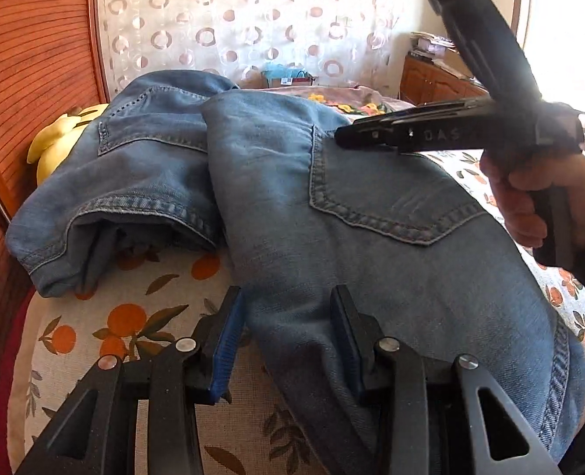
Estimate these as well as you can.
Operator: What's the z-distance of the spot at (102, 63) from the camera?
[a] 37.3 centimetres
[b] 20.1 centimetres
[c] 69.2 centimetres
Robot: c
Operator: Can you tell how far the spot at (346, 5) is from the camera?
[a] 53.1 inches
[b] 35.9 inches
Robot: a
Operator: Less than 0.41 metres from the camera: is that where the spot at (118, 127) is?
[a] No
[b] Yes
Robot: b
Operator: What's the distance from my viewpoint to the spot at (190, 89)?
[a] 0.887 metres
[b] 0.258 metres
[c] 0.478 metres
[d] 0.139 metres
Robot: b
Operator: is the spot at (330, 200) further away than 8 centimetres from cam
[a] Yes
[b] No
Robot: a
